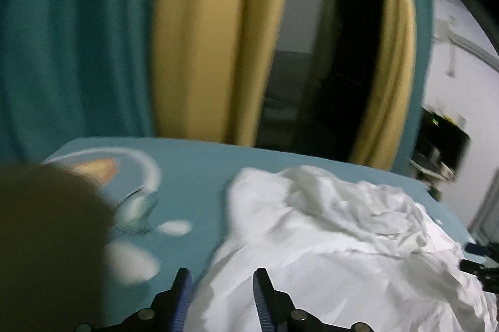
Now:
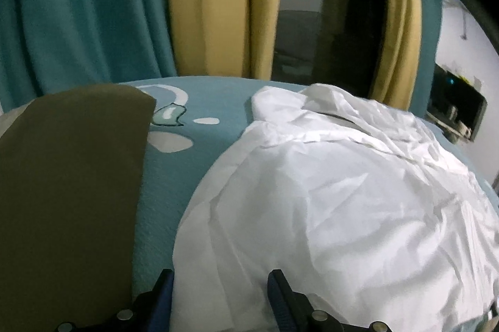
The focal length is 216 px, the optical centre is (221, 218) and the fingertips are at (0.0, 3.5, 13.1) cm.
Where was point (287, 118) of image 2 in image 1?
[265, 224]
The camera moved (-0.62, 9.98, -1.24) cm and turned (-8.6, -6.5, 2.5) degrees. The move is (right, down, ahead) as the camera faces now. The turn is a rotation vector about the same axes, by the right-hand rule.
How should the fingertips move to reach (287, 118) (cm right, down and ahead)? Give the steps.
Same point in image 1: (265, 224)
Lens distortion: too large to triangulate
Depth by eye: about 26.4 cm
Right of the camera: about 9.0 cm
Down from the camera: about -13.8 cm
From the fingertips = (right, down, depth) - fingertips = (9.0, -13.8, 26.4) - (0.0, 3.5, 13.1) = (9.0, -17.3, 13.3) cm
Between the fingers? no
